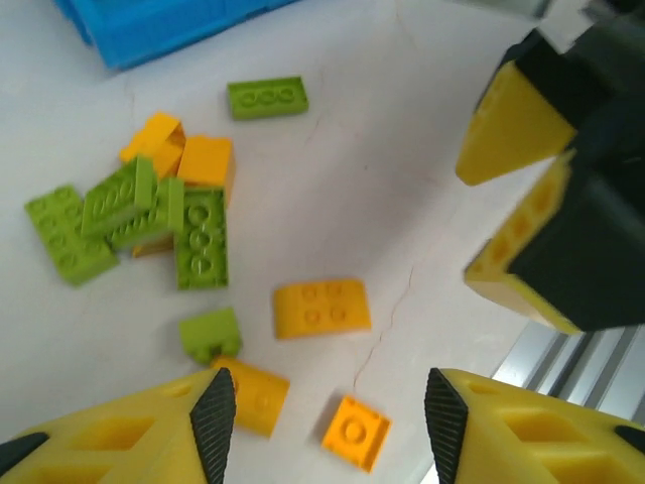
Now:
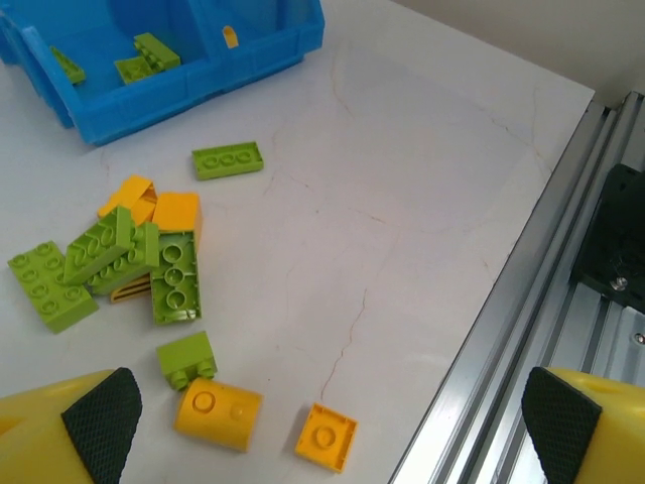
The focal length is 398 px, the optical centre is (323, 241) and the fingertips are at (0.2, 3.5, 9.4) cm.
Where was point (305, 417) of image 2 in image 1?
[335, 408]
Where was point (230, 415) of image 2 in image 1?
[255, 405]
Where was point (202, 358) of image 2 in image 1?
[227, 336]
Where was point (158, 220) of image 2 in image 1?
[185, 172]
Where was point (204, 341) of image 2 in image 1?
[230, 318]
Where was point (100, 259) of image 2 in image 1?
[119, 215]
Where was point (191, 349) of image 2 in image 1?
[216, 326]
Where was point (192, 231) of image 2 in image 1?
[222, 188]
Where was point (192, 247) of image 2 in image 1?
[222, 207]
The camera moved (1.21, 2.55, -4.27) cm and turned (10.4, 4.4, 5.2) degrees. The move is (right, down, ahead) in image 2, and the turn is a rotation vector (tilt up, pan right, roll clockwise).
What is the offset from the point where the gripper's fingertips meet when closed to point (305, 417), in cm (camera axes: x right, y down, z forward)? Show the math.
Match in image 1: (335, 408)
Lens distortion: small
Corrected for the turn = (335, 408) rotated by (-10.4, -4.4, -5.2) degrees = (324, 500)
Disparity in y = 500 - 417 = 83 px
Pixels from centre = 500 - 241 = 259 px
Depth = (focal length × move down - pixels from centre × move ahead) / disparity = (398 × 2.55 - 259 × (-4.27)) / 83 = (1014.9 - (-1105.93)) / 83 = 2120.83 / 83 = 25.6 cm
Right of the camera = (x - centre x) × depth / focal length = (305 - 323) × 25.6 / 398 = -1.2 cm
Down from the camera = (y - centre y) × depth / focal length = (417 - 241) × 25.6 / 398 = 11.3 cm
Offset = (right, down, depth) - fingertips = (-1.2, 11.3, 25.6) - (0.2, 3.5, 9.4) = (-1.4, 7.8, 16.2) cm
Would closing now pinch that exact spot? no
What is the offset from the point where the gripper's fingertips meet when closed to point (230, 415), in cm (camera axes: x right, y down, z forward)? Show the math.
Match in image 1: (255, 405)
Lens distortion: small
Corrected for the turn = (255, 405) rotated by (-10.4, -4.4, -5.2) degrees = (235, 509)
Disparity in y = 509 - 415 = 94 px
Pixels from centre = 509 - 241 = 268 px
Depth = (focal length × move down - pixels from centre × move ahead) / disparity = (398 × 2.55 - 268 × (-4.27)) / 94 = (1014.9 - (-1144.36)) / 94 = 2159.26 / 94 = 23.0 cm
Right of the camera = (x - centre x) × depth / focal length = (230 - 323) × 23.0 / 398 = -5.4 cm
Down from the camera = (y - centre y) × depth / focal length = (415 - 241) × 23.0 / 398 = 10.1 cm
Offset = (right, down, depth) - fingertips = (-5.4, 10.1, 23.0) - (0.2, 3.5, 9.4) = (-5.6, 6.6, 13.6) cm
Would closing now pinch that exact spot? no
